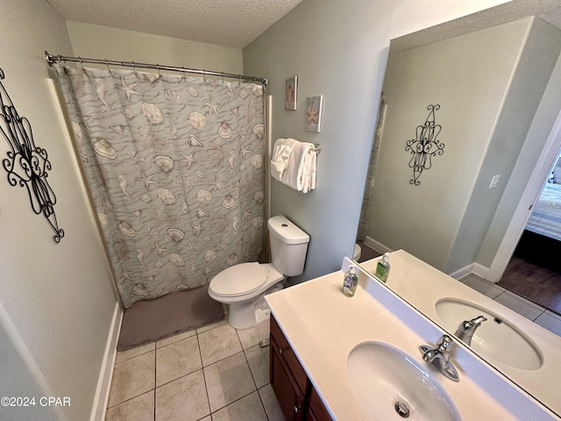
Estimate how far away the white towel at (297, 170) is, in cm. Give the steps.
Edges: (312, 143), (295, 190)
Real size ≈ 30.5 cm
Size in pixels = √((312 − 295)² + (190 − 143)²) = 50 px
Focal length ≈ 230 px
Distance from the camera = focal length × real size / size in pixels = 230 × 30.5 / 50 = 140.3 cm
